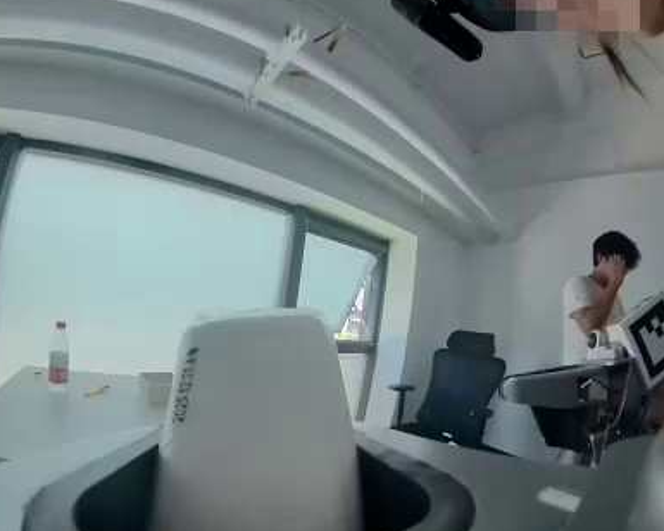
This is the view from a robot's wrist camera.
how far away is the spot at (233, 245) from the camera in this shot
1453 millimetres.

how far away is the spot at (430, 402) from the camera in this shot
1760 millimetres.

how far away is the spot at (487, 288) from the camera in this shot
2532 millimetres.

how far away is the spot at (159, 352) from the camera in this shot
1107 millimetres.

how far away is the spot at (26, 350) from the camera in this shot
637 millimetres.

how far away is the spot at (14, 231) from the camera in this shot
650 millimetres.

